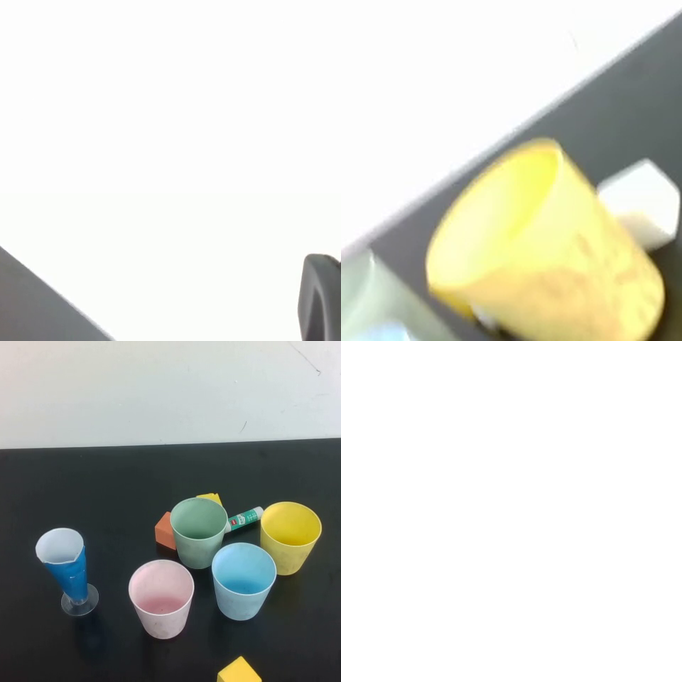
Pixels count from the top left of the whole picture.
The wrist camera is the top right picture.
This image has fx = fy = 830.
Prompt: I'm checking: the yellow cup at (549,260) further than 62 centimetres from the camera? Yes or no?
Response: no

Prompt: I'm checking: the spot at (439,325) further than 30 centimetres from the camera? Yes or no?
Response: yes

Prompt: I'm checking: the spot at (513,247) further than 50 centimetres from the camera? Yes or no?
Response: no

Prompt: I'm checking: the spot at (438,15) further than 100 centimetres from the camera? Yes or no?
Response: no

